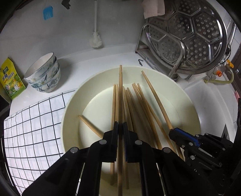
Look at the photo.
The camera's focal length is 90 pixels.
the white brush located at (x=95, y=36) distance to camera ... 260 mm
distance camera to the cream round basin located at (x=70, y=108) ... 153 mm
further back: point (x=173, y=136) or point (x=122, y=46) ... Point (x=122, y=46)
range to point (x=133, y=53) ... 395 mm
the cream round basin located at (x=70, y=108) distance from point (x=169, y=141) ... 225 mm
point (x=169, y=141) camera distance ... 181 mm
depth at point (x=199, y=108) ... 275 mm
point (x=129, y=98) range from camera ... 229 mm
